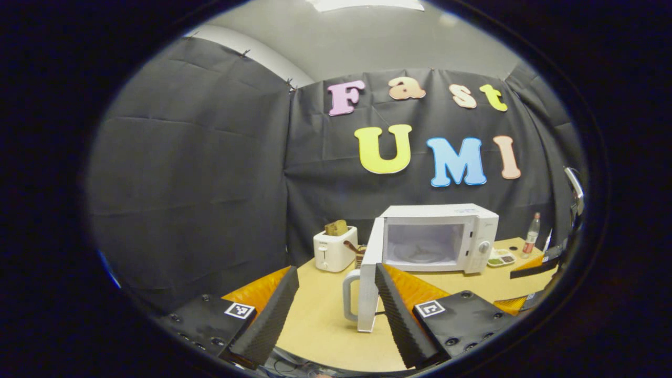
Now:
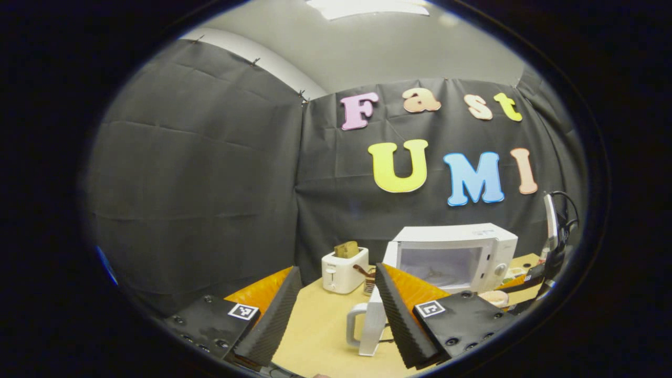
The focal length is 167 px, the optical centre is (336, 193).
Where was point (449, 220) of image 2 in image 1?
[432, 200]
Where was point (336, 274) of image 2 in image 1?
[327, 252]
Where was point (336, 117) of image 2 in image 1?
[323, 104]
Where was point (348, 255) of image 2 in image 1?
[338, 233]
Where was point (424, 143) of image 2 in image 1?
[408, 127]
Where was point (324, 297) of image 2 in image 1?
[317, 277]
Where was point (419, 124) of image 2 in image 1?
[404, 110]
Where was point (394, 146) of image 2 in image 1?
[379, 130]
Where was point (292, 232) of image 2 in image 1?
[283, 215]
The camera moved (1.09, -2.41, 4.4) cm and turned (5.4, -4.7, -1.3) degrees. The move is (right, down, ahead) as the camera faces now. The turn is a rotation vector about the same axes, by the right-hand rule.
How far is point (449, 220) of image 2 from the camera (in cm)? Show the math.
Same point in image 1: (432, 200)
Lens distortion: too large to triangulate
Estimated depth: about 72.6 cm
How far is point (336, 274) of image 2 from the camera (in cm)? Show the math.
Same point in image 1: (327, 252)
Lens distortion: too large to triangulate
Estimated depth: about 54.1 cm
